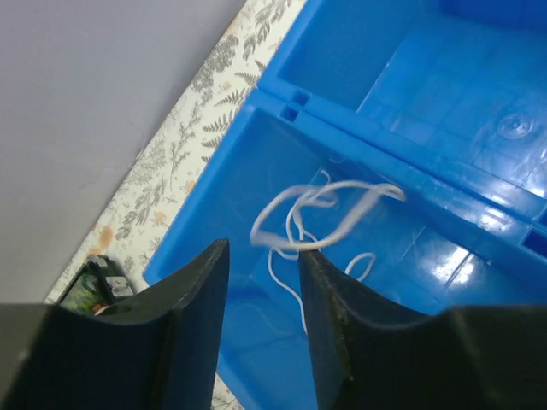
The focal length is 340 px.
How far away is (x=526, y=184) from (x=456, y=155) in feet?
0.15

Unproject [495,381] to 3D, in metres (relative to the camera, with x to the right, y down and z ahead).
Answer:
(0.020, 0.015, 0.030)

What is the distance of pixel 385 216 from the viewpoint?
262mm

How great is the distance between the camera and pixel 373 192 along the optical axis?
0.26m

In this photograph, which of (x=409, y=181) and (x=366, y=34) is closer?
(x=409, y=181)

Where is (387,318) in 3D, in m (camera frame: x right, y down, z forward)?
(0.024, 0.022, 0.067)

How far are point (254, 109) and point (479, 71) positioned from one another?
175 mm

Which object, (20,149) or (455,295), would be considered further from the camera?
(20,149)

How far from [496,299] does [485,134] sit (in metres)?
0.11

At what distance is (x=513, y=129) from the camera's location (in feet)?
0.75

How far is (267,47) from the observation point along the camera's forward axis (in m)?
0.36

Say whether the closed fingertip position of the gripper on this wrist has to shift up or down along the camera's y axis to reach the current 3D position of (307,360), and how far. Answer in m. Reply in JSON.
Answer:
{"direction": "down", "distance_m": 0.091}

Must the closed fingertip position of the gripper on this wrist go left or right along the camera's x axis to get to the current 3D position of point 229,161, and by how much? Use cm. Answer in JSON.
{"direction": "left", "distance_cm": 2.3}

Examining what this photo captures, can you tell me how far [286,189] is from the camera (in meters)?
0.28

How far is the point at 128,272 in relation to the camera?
41.4 centimetres

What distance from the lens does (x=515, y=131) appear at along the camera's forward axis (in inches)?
8.98

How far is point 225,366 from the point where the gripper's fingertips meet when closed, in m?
0.08

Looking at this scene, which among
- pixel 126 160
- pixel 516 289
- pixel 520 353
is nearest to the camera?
pixel 520 353

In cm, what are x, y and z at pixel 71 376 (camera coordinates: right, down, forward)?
(-2.1, 1.8, 3.5)

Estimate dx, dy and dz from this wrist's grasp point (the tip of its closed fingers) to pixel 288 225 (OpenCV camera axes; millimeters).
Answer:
(20, -3, 146)

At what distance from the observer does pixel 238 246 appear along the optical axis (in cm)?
27.3

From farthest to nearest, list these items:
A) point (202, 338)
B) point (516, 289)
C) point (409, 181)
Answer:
1. point (516, 289)
2. point (409, 181)
3. point (202, 338)

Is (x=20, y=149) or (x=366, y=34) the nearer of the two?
(x=366, y=34)

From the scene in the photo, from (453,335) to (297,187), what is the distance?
9.94 inches

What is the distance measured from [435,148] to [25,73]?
36.8 cm

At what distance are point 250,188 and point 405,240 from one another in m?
0.12

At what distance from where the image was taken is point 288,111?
0.20 m
